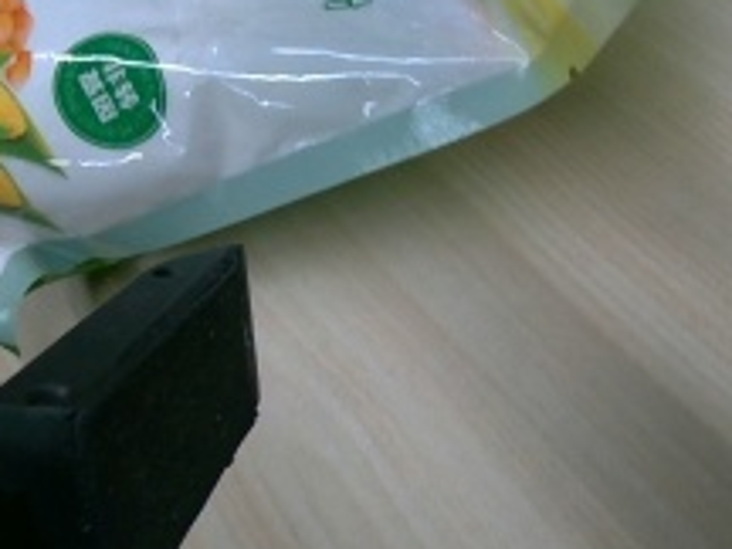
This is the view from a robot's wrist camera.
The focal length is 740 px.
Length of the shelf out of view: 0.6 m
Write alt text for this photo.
Close-up of a shiny printed plastic package and a black blocky part over a pale wood-grain surface.
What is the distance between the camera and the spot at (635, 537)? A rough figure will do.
140 mm
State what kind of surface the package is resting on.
It is resting on a light, wood-grain surface.
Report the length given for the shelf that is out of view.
The shelf's length is given as 0.6 m.
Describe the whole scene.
A glossy, mostly white plastic package with a pale green edge lies across the top of the view, printed with a round green badge and orange and yellow produce. A black, blocky part juts in from the lower left. Beneath them is a light surface with a wood-grain pattern.
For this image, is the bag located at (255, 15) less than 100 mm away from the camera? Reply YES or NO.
NO
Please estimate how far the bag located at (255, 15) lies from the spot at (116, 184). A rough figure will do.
47 mm
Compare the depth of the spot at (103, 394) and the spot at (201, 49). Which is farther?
the spot at (201, 49)
